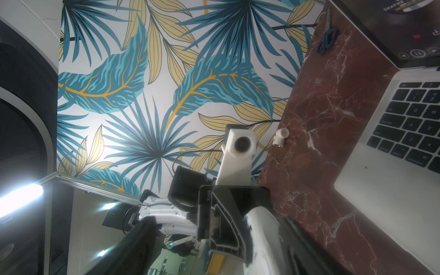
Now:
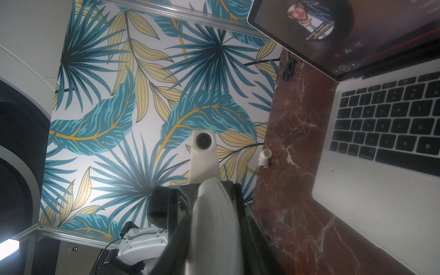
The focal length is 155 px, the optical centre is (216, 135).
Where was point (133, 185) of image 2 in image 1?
[144, 147]
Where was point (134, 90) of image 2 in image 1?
[147, 47]
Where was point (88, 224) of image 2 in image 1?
[102, 177]
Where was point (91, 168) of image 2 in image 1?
[102, 127]
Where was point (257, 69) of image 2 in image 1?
[286, 35]
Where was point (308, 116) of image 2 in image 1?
[344, 101]
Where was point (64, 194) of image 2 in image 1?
[79, 149]
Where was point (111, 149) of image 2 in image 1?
[123, 109]
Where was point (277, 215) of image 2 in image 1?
[286, 194]
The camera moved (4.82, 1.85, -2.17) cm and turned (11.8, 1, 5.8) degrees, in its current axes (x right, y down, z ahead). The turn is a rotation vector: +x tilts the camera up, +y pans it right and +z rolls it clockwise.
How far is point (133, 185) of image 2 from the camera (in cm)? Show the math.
In image 1: (144, 147)
Lens distortion: small
Corrected for the turn = (144, 147) rotated by (-11.8, -1, -5.8) degrees = (141, 188)
Parallax in x = 141 − 133 = 8 px, too small to triangulate
Estimated depth ≈ 71.0 cm
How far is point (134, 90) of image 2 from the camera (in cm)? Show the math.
In image 1: (147, 47)
Lens distortion: small, but non-square pixels can throw off triangulation
Estimated depth ≈ 68.4 cm
